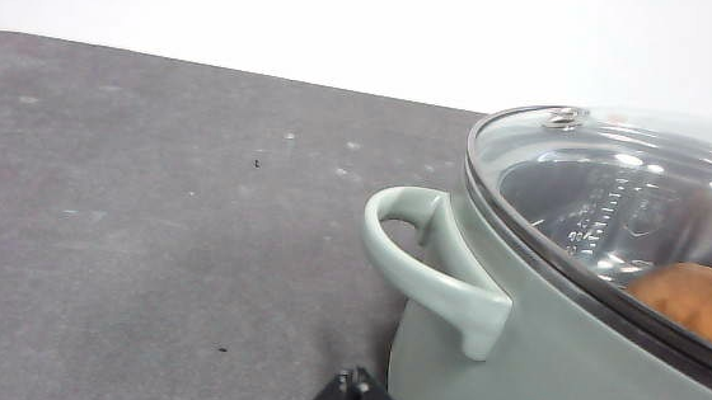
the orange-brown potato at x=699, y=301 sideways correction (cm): right by 14
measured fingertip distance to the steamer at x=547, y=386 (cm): 8
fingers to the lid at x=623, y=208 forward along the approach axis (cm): 19
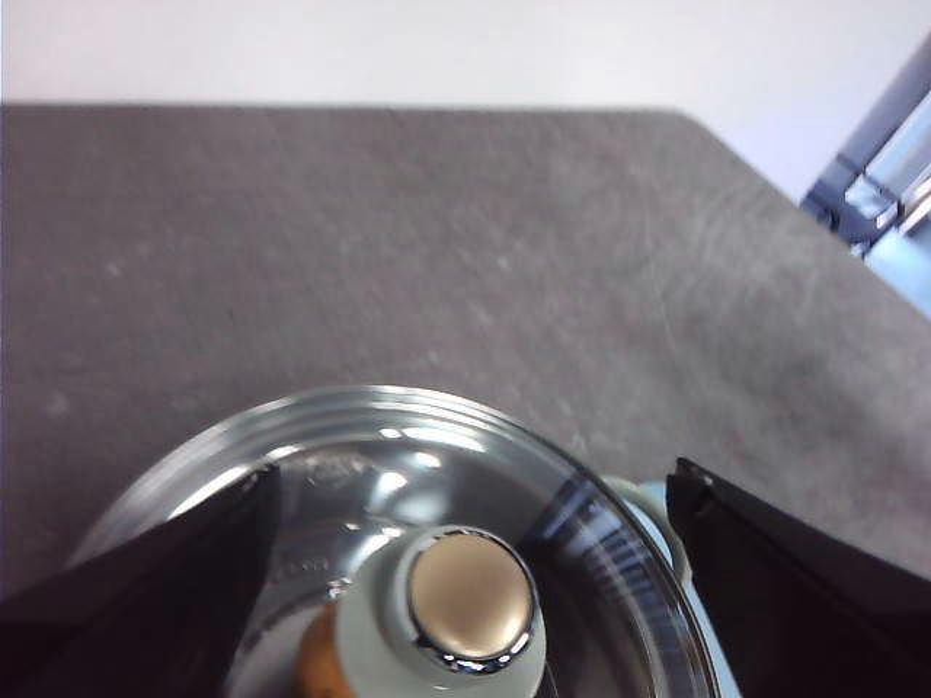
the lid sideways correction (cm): left by 4
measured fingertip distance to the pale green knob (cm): 9
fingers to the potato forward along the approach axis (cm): 10
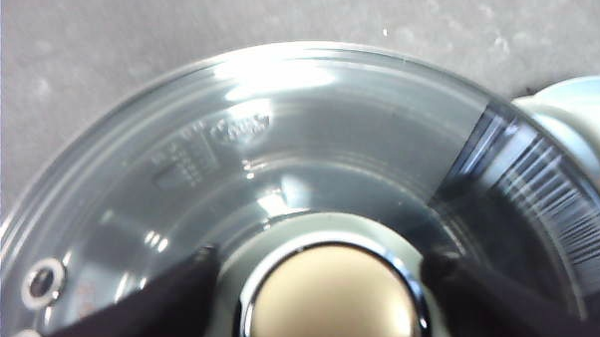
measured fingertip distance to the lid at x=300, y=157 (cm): 10
